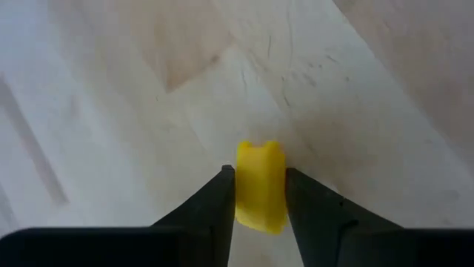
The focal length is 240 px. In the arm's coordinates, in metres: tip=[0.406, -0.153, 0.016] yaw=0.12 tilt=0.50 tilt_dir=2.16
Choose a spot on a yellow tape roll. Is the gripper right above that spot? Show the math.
Yellow tape roll: at (260, 184)
Spot straight below the gripper: (261, 177)
Offset right in the image ≈ 0.002 m
Offset up in the image ≈ -0.001 m
Image right, in the arm's axes = (cos(yaw), sin(yaw)) = (cos(0.12), sin(0.12)) = (0.993, 0.120)
Image up, in the arm's axes = (-sin(yaw), cos(yaw)) = (-0.120, 0.993)
Move = offset right × image right + offset up × image up = 0.002 × (0.993, 0.120) + (-0.001) × (-0.120, 0.993) = (0.002, -0.001) m
Target = tip + move = (0.406, -0.153) + (0.002, -0.001) = (0.408, -0.154) m
Distance to move = √(0.002² + (-0.001)²) = 0.002 m
Lined up (within 0.02 m)? 0.002 < 0.02, so yes
